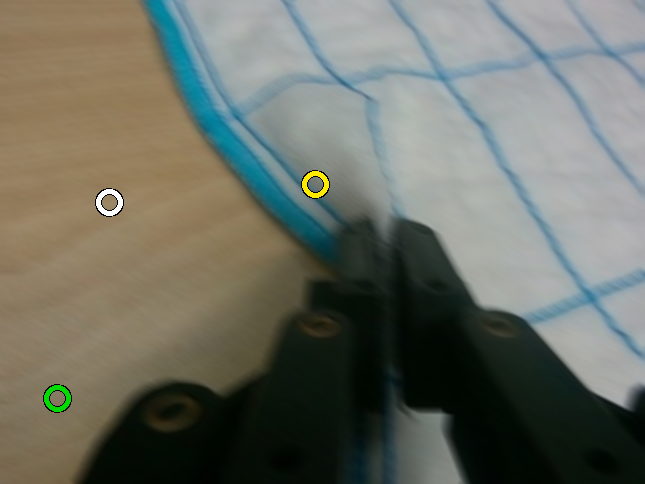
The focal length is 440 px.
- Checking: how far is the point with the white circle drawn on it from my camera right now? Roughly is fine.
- 5 inches
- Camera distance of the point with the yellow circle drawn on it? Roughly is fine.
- 5 inches
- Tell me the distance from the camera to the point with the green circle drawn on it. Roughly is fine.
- 4 inches
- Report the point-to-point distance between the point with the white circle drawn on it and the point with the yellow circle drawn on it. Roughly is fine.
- 2 inches
